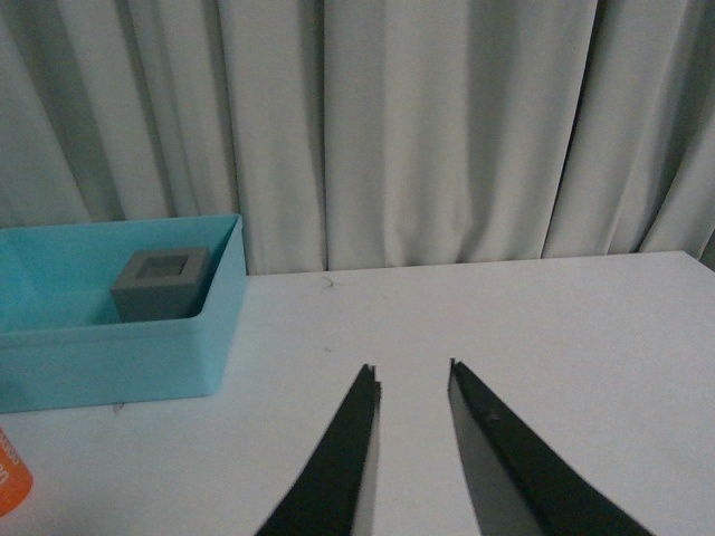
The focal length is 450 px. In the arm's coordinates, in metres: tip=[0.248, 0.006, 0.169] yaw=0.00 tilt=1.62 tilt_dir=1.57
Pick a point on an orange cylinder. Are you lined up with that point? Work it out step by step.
Orange cylinder: pixel (18, 475)
Spot straight below the gripper: below the picture
Gap right in the picture ≈ -0.285 m
Gap up in the picture ≈ 0.158 m
Picture right, in the arm's axes = (cos(yaw), sin(yaw)) = (cos(0.00), sin(0.00)) = (1.000, 0.000)
Picture up, in the arm's axes = (-sin(yaw), cos(yaw)) = (0.000, 1.000)
Move = gap right × picture right + gap up × picture up = -0.285 × (1.000, 0.000) + 0.158 × (0.000, 1.000) = (-0.285, 0.158) m
Goal = tip + move = (0.248, 0.006) + (-0.285, 0.158) = (-0.037, 0.164) m
Length of the move = √((-0.285)² + 0.158²) = 0.326 m
Lined up (within 0.02 m)? 0.326 ≥ 0.02, so no
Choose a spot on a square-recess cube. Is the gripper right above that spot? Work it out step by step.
Square-recess cube: pixel (160, 285)
Spot straight below the gripper: below the picture
Gap right in the picture ≈ -0.225 m
Gap up in the picture ≈ 0.337 m
Picture right, in the arm's axes = (cos(yaw), sin(yaw)) = (cos(0.00), sin(0.00)) = (1.000, 0.000)
Picture up, in the arm's axes = (-sin(yaw), cos(yaw)) = (0.000, 1.000)
Move = gap right × picture right + gap up × picture up = -0.225 × (1.000, 0.000) + 0.337 × (0.000, 1.000) = (-0.225, 0.337) m
Goal = tip + move = (0.248, 0.006) + (-0.225, 0.337) = (0.023, 0.343) m
Length of the move = √((-0.225)² + 0.337²) = 0.405 m
Lined up (within 0.02 m)? 0.405 ≥ 0.02, so no
